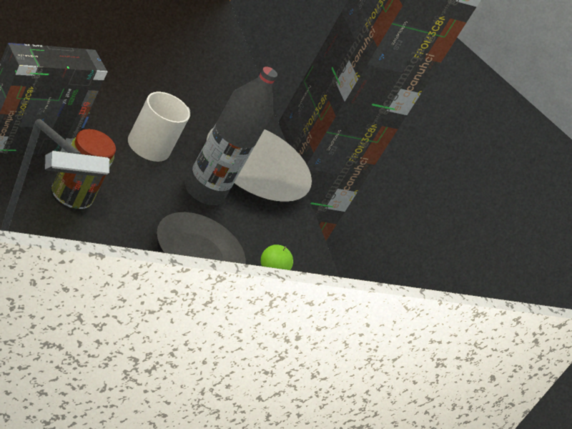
camera range to the jar located at (82, 185):
2.40 metres.
distance from camera to the bottle located at (232, 139):
2.54 metres.
the spot at pixel (499, 358) or the plate located at (198, 238) farther away:
The plate located at (198, 238).
camera depth of the spot at pixel (554, 370):
2.06 metres.
lens-to-mug located at (159, 126) distance:
2.61 metres.
